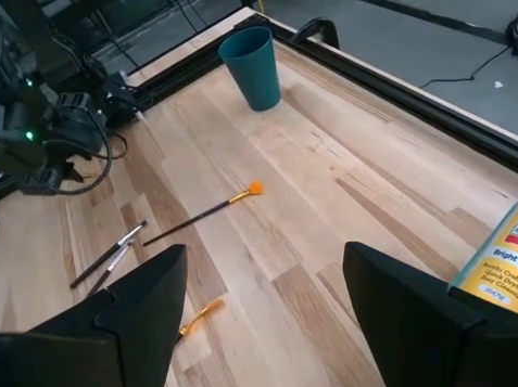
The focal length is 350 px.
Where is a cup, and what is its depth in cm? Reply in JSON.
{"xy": [251, 66], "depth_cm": 50.4}
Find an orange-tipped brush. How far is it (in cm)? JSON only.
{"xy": [204, 217], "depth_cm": 47.0}
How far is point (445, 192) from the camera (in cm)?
37.5
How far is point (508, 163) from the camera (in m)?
0.364
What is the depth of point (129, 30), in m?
3.300
